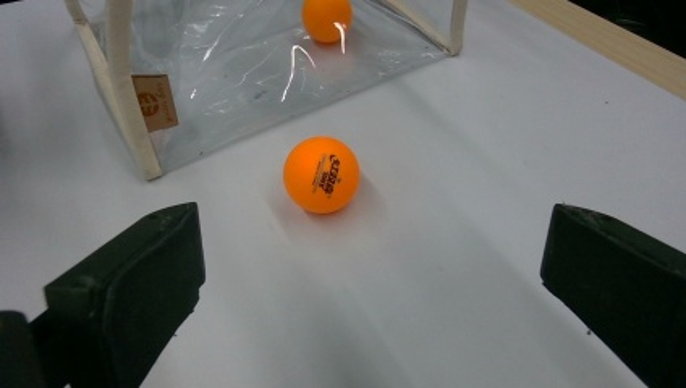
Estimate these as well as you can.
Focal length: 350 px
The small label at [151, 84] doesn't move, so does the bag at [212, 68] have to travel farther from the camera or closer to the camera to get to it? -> closer
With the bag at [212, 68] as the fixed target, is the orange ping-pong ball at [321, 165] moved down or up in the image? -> up
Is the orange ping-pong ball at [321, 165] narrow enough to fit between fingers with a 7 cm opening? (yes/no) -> yes
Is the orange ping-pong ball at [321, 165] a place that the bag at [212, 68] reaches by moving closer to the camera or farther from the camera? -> closer
